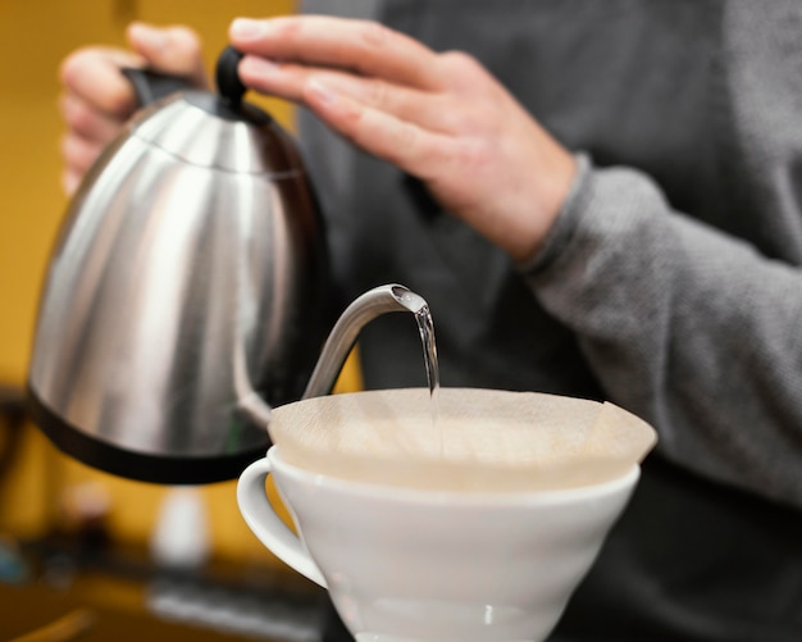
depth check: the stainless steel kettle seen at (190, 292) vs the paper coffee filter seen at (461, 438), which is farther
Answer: the stainless steel kettle
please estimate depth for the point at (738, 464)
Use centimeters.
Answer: 84.2 centimeters
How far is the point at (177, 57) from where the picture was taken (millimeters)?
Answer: 777 millimeters
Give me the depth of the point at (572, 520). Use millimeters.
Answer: 433 millimeters
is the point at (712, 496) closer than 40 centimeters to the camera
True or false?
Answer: false
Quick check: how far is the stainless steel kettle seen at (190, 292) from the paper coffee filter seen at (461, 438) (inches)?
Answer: 8.6 inches
